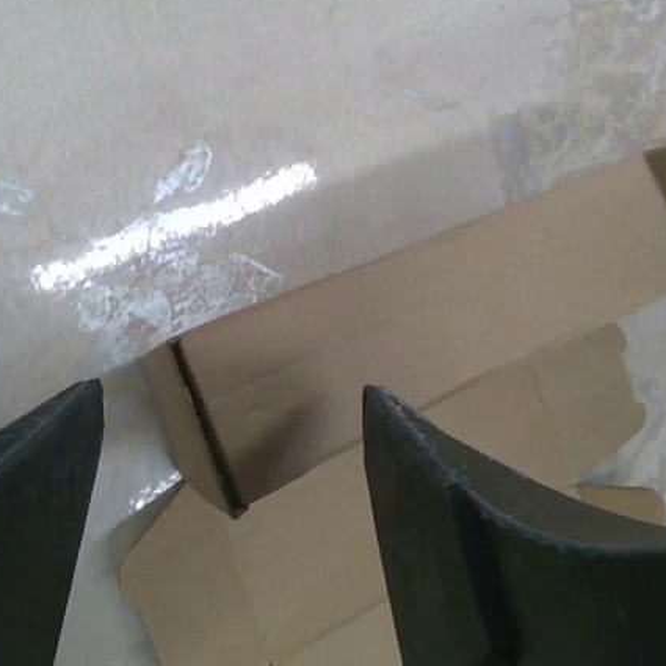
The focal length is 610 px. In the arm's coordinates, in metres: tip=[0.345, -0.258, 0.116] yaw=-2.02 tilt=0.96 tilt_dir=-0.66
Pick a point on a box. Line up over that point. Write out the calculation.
Box: at (485, 322)
Going straight down, the gripper lands at: (221, 393)
Offset right in the image ~ 0.081 m
Offset up in the image ~ 0.019 m
Image right, in the arm's axes = (cos(yaw), sin(yaw)) = (cos(-2.02), sin(-2.02)) = (-0.434, -0.901)
Image up, in the arm's axes = (-sin(yaw), cos(yaw)) = (0.901, -0.434)
Move = offset right * image right + offset up * image up = 0.081 * (-0.434, -0.901) + 0.019 * (0.901, -0.434) = (-0.018, -0.081) m
Goal = tip + move = (0.345, -0.258) + (-0.018, -0.081) = (0.327, -0.339) m
Length of the move = sqrt((-0.018)**2 + (-0.081)**2) = 0.083 m
Lined up before moving (within 0.02 m)? 0.083 >= 0.02, so no
